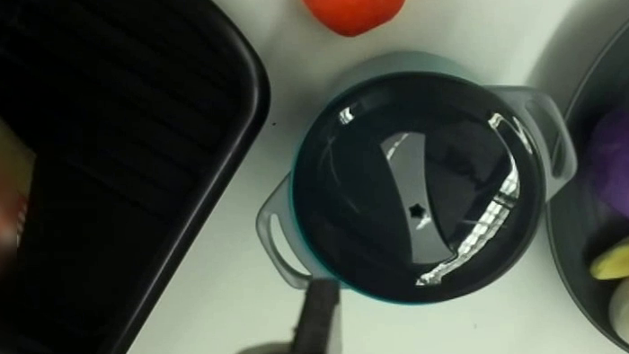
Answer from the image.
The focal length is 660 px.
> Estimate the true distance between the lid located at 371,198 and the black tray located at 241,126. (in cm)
9.5 cm
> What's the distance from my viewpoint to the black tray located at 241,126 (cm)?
35.2 cm
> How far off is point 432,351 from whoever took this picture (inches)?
16.6 in
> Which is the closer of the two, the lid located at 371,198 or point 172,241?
the lid located at 371,198
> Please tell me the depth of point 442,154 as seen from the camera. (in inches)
10.9 in
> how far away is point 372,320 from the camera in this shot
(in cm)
41.7 cm
